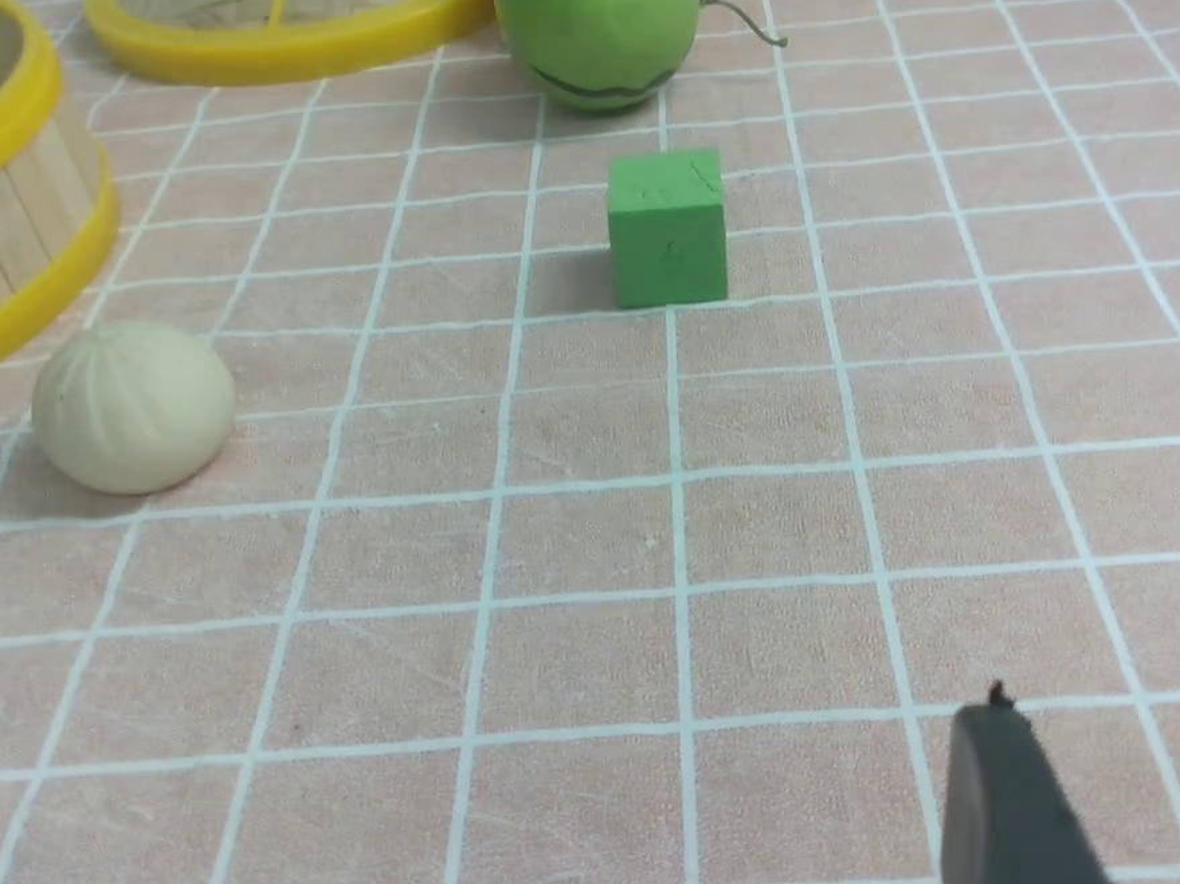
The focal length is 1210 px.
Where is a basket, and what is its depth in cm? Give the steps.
Position in the image: (196, 39)
Opposite edges: (98, 40), (450, 40)
Apparent span = 450 - 98 = 352 px
Actual span ~ 15.9 cm
Depth = focal length * actual span / apparent span = 1210 * 15.9 / 352 = 54.7 cm
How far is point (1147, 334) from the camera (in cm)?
34.8
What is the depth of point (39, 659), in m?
0.299
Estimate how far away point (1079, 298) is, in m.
0.362
